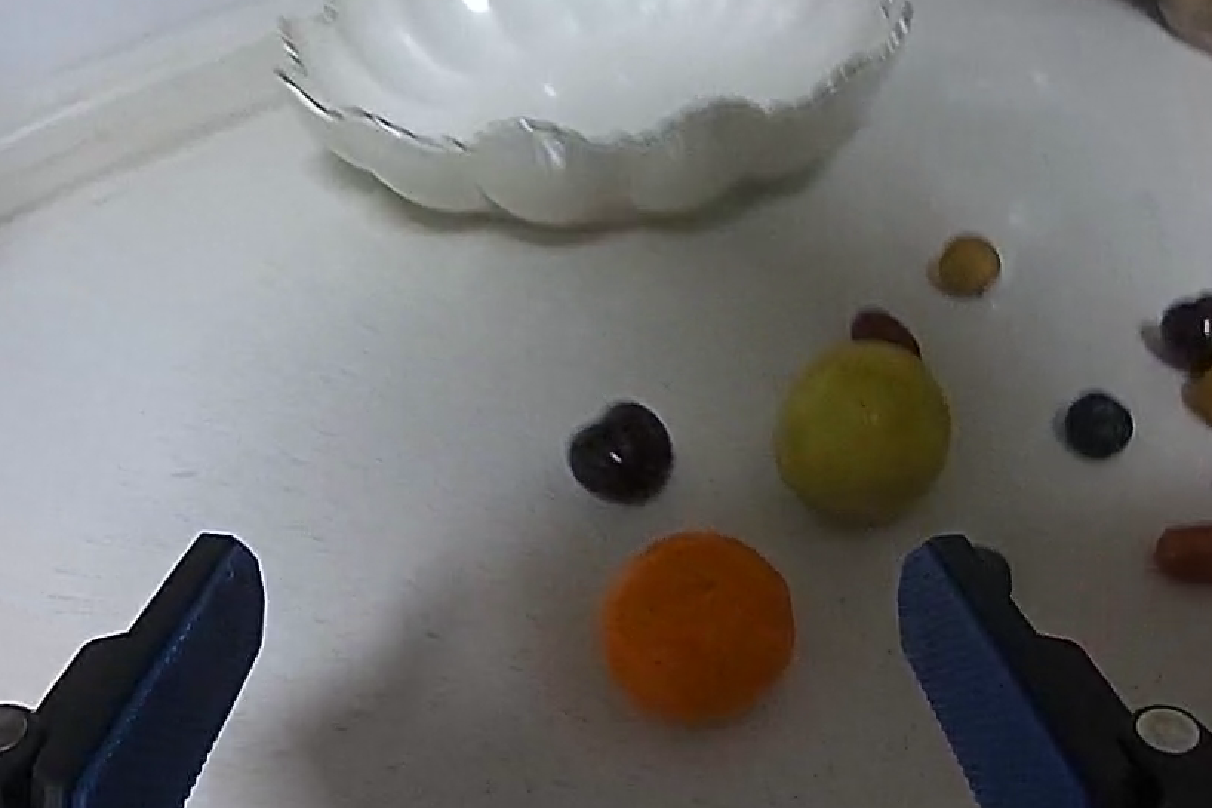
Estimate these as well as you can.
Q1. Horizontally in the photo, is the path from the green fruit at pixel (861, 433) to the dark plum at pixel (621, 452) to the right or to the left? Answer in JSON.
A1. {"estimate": "left"}

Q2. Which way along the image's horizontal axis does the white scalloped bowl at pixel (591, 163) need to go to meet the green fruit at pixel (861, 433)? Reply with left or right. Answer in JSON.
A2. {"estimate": "right"}

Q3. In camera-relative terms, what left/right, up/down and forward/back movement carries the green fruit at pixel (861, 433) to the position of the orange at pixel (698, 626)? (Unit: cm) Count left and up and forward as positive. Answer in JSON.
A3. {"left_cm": 4.6, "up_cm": -3.7, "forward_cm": -3.4}

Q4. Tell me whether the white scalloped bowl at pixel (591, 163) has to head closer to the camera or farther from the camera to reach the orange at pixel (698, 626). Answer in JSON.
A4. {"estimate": "closer"}

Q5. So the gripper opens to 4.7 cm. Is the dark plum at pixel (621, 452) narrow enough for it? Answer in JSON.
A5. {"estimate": true}

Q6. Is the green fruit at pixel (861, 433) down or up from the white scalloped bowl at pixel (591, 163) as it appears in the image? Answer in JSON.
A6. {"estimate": "down"}

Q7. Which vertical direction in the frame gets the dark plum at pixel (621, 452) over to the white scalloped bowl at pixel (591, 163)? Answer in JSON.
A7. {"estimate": "up"}

